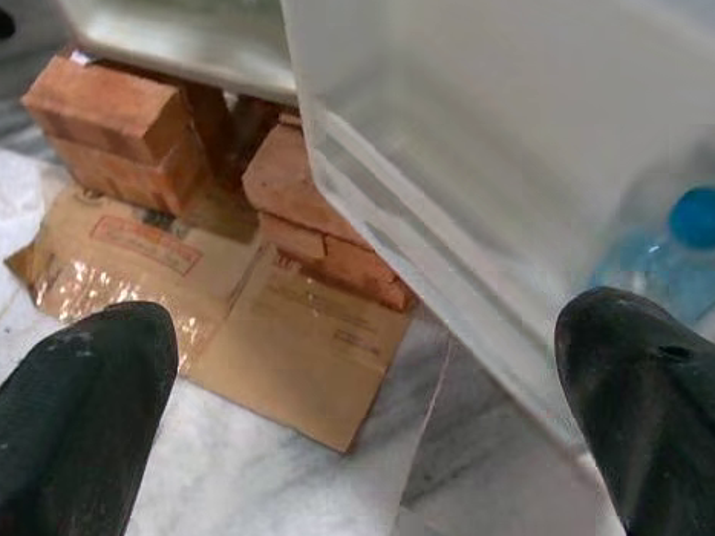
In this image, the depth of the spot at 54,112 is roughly 82.5 centimeters.
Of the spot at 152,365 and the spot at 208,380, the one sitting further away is the spot at 208,380.
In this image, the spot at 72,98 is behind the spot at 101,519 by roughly 76.0 centimeters.
